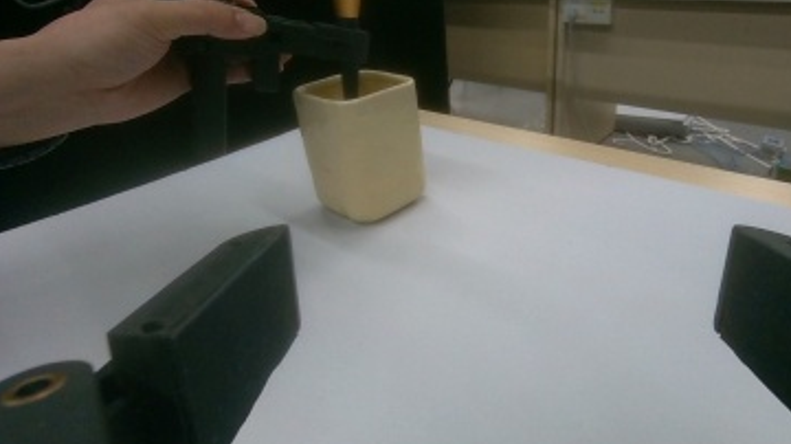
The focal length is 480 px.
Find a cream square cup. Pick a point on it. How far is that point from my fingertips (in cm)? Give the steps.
Where the fingertips would meet: at (498, 241), depth: about 11.2 cm
Cream square cup: at (363, 141), depth: about 37.1 cm
Forward = object depth - fingertip depth = 37.1 - 11.2 = 25.9 cm
Right of the fingertips: about -8.4 cm
Down from the fingertips: about -6.2 cm
Straight-line distance = sqrt(forward^2 + right^2 + down^2) = sqrt(25.9^2 + (-8.4)^2 + (-6.2)^2) = 27.9 cm
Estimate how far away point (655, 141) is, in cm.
222.5
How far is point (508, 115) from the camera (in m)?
2.44
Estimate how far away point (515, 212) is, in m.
0.42
